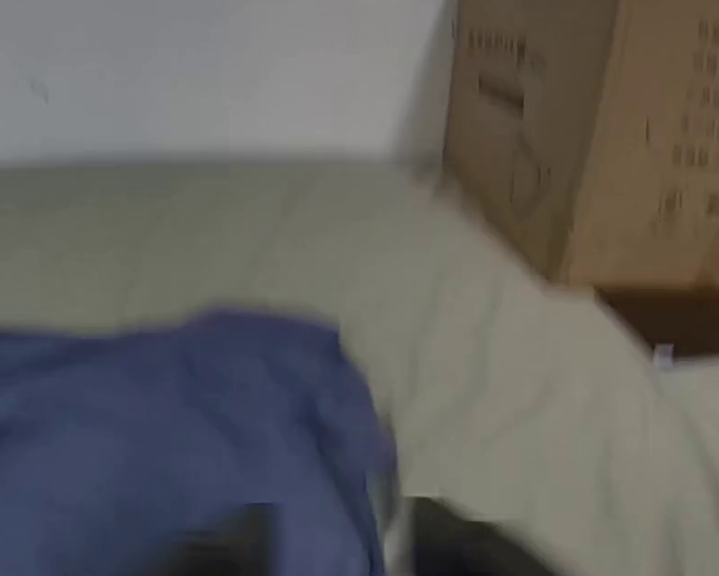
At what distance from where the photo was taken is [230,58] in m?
1.00

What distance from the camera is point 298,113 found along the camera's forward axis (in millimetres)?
1086

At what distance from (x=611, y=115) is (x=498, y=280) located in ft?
0.82

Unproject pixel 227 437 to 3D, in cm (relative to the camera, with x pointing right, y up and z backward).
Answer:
(-10.1, -11.6, -38.2)

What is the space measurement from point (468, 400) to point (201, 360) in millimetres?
243

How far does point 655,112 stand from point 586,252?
7.83 inches

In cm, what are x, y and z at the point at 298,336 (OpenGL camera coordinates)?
(-5.8, -4.7, -49.2)

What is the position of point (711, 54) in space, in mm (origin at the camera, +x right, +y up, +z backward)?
(427, 279, -491)

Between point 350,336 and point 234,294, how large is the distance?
5.81 inches

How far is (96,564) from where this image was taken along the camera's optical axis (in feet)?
0.88

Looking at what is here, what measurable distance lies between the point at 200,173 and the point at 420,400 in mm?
676

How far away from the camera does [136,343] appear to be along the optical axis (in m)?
0.47

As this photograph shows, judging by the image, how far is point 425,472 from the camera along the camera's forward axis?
1.248ft

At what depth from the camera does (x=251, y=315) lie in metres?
0.52

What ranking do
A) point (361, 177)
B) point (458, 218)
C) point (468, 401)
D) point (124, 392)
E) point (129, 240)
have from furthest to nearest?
point (361, 177), point (458, 218), point (129, 240), point (468, 401), point (124, 392)

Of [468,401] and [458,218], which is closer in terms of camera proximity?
[468,401]

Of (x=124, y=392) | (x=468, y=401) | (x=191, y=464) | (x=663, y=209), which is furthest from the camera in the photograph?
(x=663, y=209)

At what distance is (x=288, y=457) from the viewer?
0.37 meters

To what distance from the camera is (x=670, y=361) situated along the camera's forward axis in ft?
1.70

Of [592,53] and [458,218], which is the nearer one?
[592,53]

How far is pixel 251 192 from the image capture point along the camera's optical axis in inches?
33.61

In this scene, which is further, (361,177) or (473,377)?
(361,177)

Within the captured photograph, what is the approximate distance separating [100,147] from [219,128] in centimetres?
28.7
